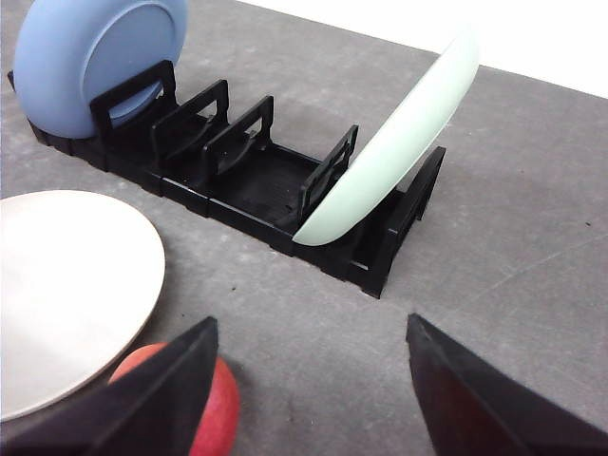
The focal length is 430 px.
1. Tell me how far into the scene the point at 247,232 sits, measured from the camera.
About 388 millimetres
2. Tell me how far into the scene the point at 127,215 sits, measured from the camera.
About 368 millimetres
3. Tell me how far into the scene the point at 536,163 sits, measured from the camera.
About 490 millimetres
